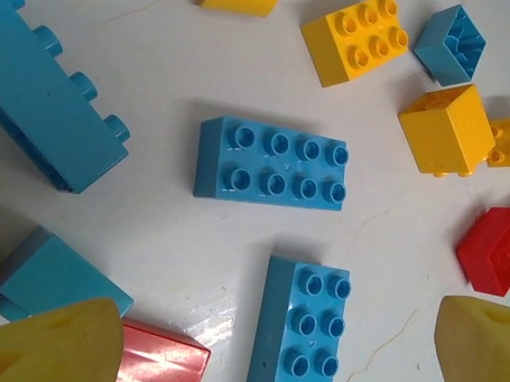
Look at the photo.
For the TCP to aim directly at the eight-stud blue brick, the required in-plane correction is 1cm to the right and 8cm down.
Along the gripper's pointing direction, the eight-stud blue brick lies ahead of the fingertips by 6cm.
